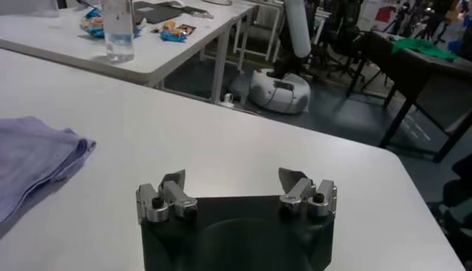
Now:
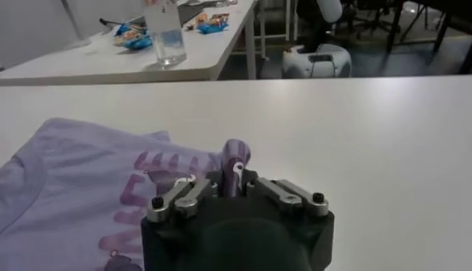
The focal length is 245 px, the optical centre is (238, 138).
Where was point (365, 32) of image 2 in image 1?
[335, 73]
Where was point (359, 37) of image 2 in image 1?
[329, 76]
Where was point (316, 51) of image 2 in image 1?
[281, 78]
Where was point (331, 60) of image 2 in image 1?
[292, 90]
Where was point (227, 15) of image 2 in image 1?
[193, 29]
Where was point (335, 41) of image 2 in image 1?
[307, 74]
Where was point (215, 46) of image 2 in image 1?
[164, 55]
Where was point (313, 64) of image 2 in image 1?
[275, 89]
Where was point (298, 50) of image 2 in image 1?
[267, 72]
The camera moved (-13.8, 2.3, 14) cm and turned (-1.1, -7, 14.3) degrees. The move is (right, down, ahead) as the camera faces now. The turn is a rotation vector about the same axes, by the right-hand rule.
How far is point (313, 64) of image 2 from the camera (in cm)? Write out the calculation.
Same point in image 1: (275, 89)
Lens distortion: small
With the camera's turn undone = (275, 89) rotated by (1.1, 7, -14.3) degrees = (292, 71)
Disparity in x = 292 - 313 = -21 px
Pixels from centre = 292 - 238 = 54 px
Depth = (focal length × move right - pixels from centre × move ahead) / disparity = (245 × (-13.8) - 54 × 14) / (-21) = (-3381 - 756) / (-21) = -4137 / (-21) = 197.0 cm
